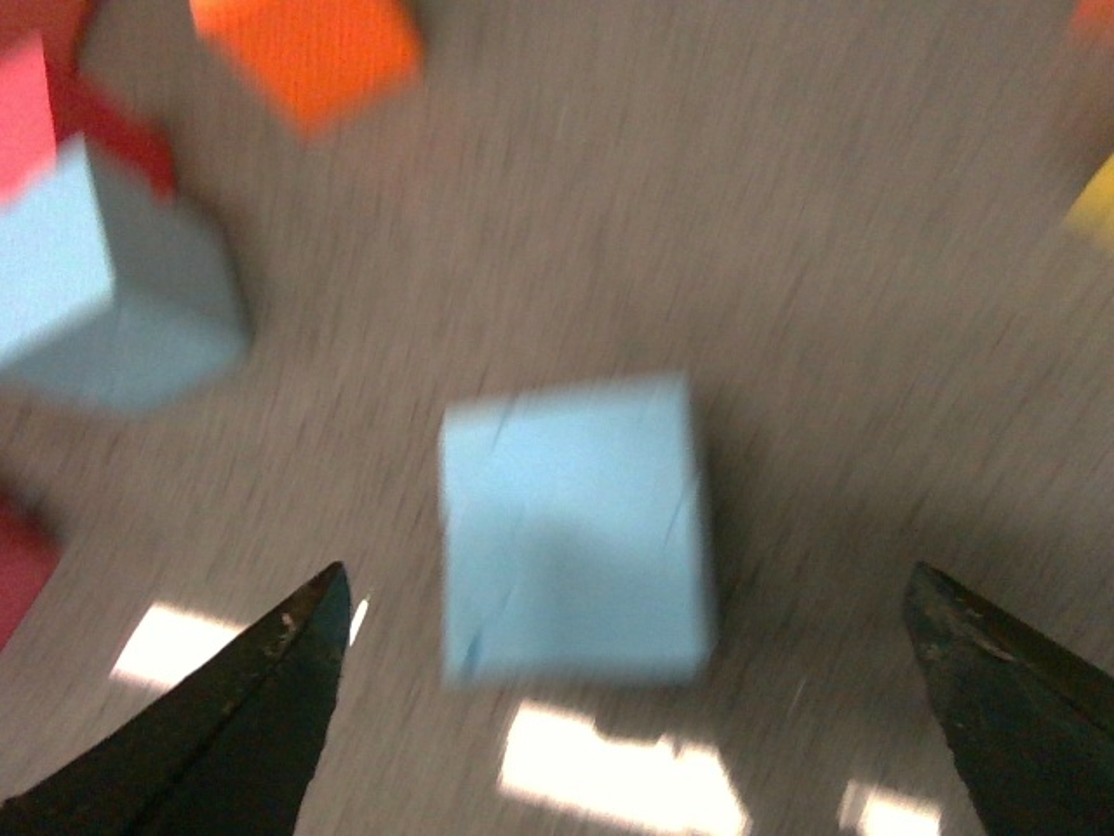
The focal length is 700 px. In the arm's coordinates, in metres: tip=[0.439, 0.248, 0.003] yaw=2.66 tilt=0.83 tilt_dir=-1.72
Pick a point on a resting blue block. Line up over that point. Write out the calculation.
Resting blue block: pixel (578, 573)
Spot straight below the gripper: (651, 586)
Offset right in the image ≈ -0.014 m
Offset up in the image ≈ 0.003 m
Image right, in the arm's axes = (cos(yaw), sin(yaw)) = (cos(2.66), sin(2.66)) = (-0.886, 0.463)
Image up, in the arm's axes = (-sin(yaw), cos(yaw)) = (-0.463, -0.886)
Move = offset right × image right + offset up × image up = -0.014 × (-0.886, 0.463) + 0.003 × (-0.463, -0.886) = (0.011, -0.009) m
Target = tip + move = (0.439, 0.248) + (0.011, -0.009) = (0.450, 0.239) m
Length of the move = √(0.011² + (-0.009)²) = 0.014 m
Lined up before moving (within 0.02 m)? 0.014 < 0.02, so yes
